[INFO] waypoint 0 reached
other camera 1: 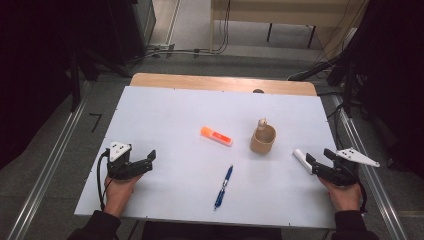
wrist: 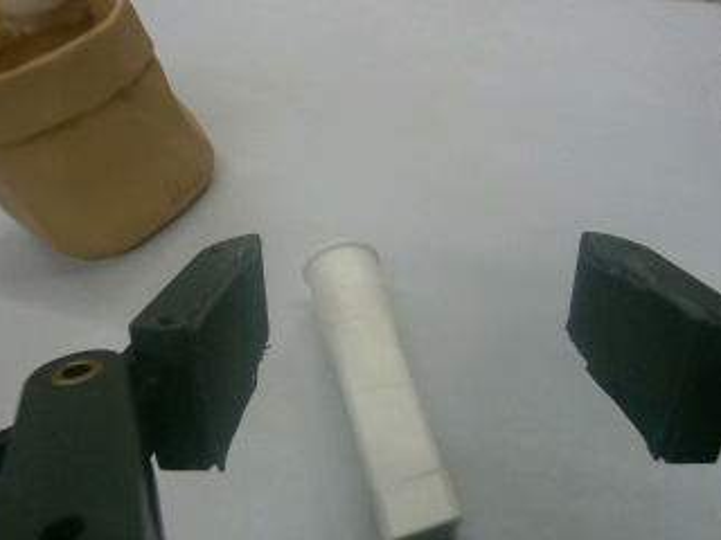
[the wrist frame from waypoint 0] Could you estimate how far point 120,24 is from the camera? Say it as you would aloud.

six inches

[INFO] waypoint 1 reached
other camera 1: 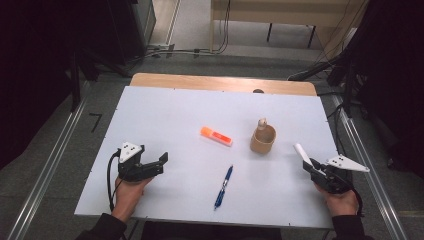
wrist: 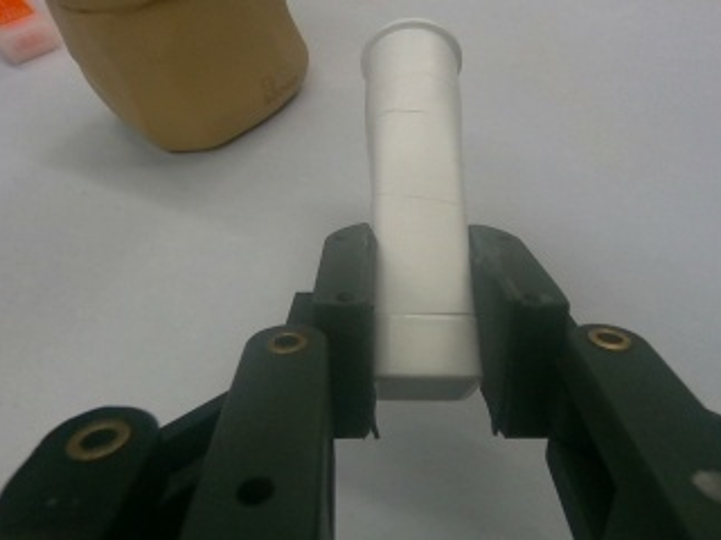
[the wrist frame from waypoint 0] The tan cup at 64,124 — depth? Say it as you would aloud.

six inches

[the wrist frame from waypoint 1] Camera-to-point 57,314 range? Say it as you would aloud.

six inches

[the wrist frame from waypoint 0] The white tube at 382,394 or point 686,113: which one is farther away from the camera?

point 686,113

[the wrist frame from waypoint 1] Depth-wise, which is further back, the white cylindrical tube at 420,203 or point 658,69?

point 658,69

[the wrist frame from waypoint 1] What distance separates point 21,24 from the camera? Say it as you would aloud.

nine inches

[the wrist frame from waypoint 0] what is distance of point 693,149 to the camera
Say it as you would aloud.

eight inches

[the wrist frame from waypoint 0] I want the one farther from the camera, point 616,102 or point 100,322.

point 616,102

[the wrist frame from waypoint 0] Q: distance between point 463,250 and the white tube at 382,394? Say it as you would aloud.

three inches

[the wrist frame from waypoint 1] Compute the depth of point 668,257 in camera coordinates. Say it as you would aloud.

six inches

